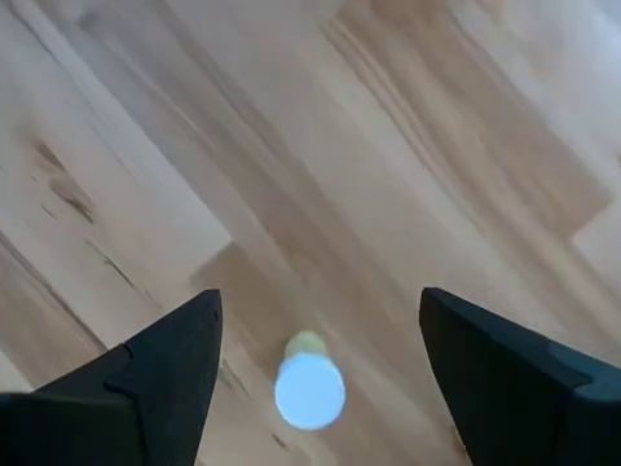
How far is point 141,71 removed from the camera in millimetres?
215

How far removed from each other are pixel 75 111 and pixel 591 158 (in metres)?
0.271

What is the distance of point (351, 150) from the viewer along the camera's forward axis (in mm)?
219

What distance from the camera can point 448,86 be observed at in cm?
22.1

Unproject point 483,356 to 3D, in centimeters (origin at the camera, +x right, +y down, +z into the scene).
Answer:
(3.2, 2.3, 7.9)

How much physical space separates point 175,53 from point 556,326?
244mm

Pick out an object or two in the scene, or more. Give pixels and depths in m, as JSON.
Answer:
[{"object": "white-capped yellowish bottle", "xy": [307, 381], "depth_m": 0.154}]

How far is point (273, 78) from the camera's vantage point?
0.218 metres

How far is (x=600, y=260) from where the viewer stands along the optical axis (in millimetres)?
223

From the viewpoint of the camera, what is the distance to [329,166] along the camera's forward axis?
218mm

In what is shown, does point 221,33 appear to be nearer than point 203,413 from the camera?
No

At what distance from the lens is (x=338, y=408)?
0.511 feet

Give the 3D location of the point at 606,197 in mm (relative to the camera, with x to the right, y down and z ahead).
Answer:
(152, -18, 223)

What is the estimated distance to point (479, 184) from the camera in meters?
0.221

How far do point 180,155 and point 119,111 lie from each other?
4.0cm

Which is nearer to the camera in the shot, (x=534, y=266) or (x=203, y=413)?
(x=203, y=413)

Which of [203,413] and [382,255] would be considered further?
[382,255]

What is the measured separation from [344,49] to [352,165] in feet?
0.199
